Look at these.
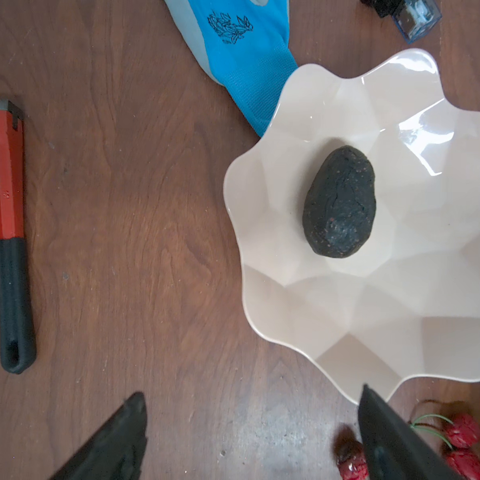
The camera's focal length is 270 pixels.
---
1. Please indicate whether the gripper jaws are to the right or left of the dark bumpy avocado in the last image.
left
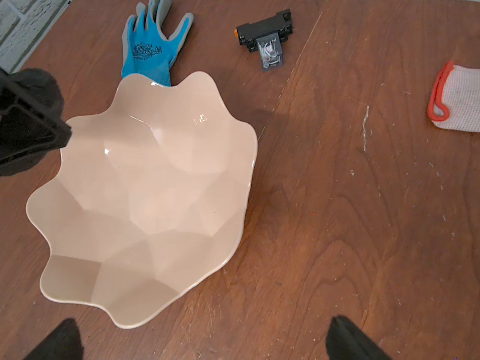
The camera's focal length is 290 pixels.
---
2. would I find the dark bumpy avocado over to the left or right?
left
